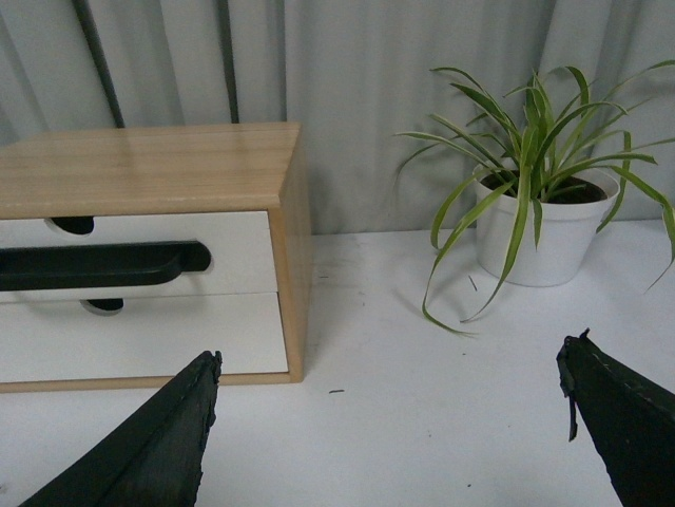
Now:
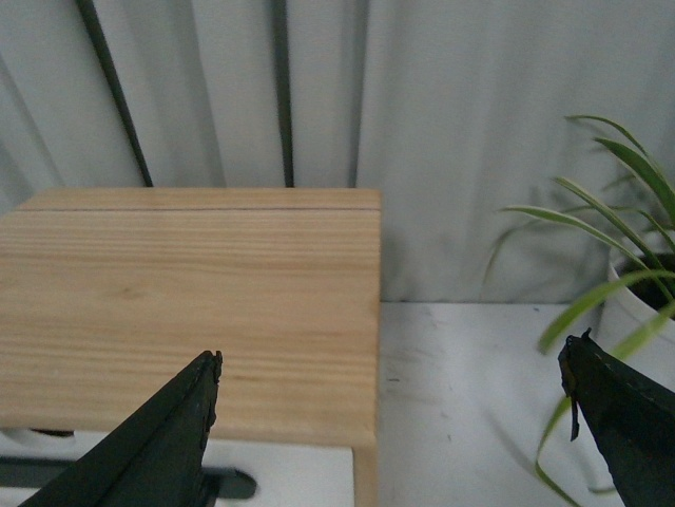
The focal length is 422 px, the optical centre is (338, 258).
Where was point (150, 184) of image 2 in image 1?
[124, 132]
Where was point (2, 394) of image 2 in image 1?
[44, 199]
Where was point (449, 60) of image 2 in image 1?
[343, 27]
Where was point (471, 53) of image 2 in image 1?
[358, 22]
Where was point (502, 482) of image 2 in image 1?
[399, 323]
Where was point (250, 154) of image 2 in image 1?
[204, 102]
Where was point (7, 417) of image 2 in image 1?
[50, 207]
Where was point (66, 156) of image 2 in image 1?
[57, 108]
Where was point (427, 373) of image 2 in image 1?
[350, 272]
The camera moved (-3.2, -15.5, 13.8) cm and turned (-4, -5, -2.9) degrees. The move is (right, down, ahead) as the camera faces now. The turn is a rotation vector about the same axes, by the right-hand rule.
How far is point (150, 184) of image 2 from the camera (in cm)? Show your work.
In image 1: (124, 132)
Lens distortion: small
With the camera's turn undone = (124, 132) rotated by (4, 5, 2.9) degrees = (171, 95)
Shift in y = 95 - 184 = -89 px
Pixels from centre = 95 - 258 = -163 px
Depth = (focal length · move down - pixels from centre · move ahead) / shift = (422 · (-15.5) - (-163) · 13.8) / (-89) = (-6541 - (-2249.4)) / (-89) = -4291.6 / (-89) = 48.2 cm
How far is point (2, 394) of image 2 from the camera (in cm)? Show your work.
In image 1: (44, 199)
Lens distortion: small
With the camera's turn undone = (44, 199) rotated by (4, 5, 2.9) degrees = (96, 159)
Shift in y = 159 - 394 = -235 px
Pixels from centre = 159 - 258 = -99 px
Depth = (focal length · move down - pixels from centre · move ahead) / shift = (422 · (-15.5) - (-99) · 13.8) / (-235) = (-6541 - (-1366.2)) / (-235) = -5174.8 / (-235) = 22.0 cm
